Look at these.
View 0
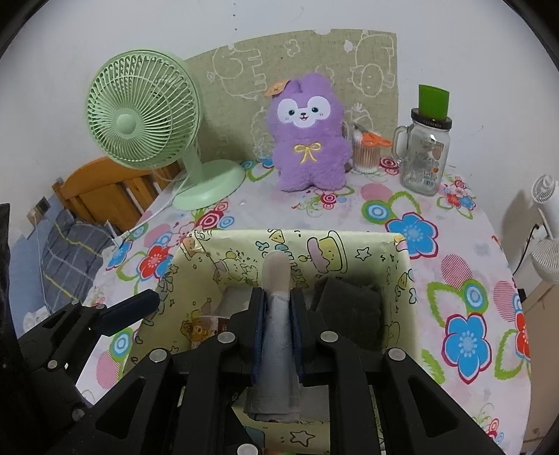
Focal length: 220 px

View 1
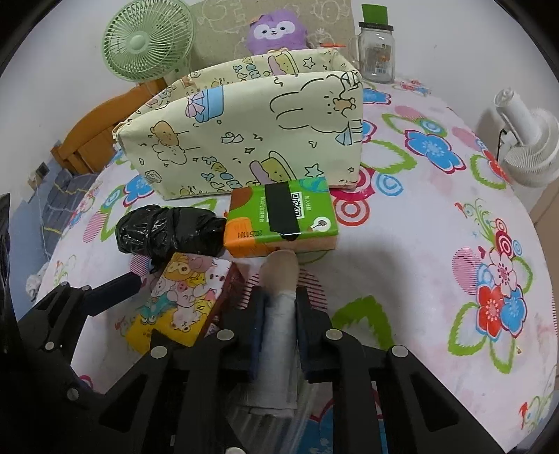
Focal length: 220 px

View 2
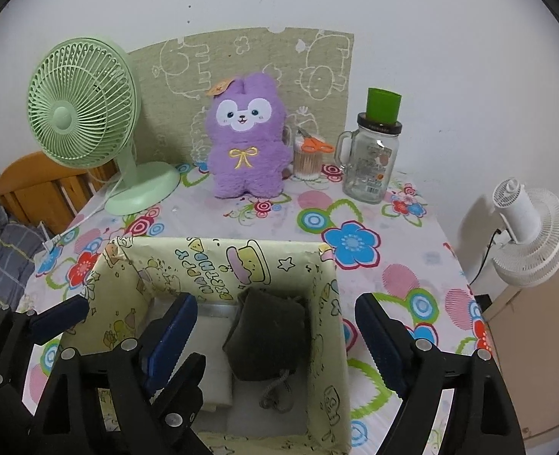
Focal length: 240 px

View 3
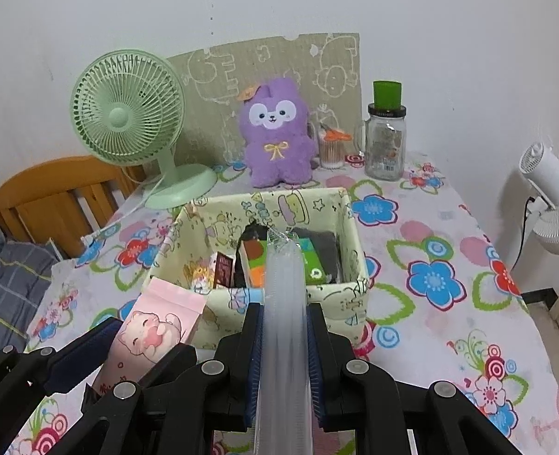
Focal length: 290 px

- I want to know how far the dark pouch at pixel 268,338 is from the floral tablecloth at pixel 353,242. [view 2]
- Approximately 20.0 cm
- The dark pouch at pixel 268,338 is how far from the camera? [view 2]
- Approximately 15.8 cm
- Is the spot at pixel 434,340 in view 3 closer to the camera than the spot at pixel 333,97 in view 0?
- Yes
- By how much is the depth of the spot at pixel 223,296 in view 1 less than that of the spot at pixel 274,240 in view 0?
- 6.6 cm
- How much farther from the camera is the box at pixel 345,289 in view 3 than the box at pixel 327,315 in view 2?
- 6.9 cm
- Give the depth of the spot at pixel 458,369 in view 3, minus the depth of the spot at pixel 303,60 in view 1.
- 3.5 cm
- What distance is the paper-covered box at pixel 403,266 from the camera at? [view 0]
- Approximately 13.9 cm
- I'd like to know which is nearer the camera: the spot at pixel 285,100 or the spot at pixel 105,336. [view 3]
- The spot at pixel 105,336
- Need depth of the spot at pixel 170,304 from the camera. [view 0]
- Approximately 16.1 cm
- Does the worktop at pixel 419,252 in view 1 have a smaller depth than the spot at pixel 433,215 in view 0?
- Yes
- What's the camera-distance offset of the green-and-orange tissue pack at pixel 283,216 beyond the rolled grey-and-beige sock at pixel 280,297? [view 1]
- Approximately 2.6 cm
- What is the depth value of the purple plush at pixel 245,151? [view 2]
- Approximately 34.5 cm
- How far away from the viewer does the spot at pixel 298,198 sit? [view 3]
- Approximately 33.2 cm
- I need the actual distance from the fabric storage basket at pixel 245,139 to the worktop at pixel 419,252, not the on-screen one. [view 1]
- Approximately 14.4 cm
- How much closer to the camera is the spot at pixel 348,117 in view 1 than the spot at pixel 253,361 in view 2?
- 4.1 cm
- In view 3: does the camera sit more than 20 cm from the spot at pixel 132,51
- Yes
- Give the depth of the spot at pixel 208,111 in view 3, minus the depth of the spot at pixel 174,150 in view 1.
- 46.3 cm
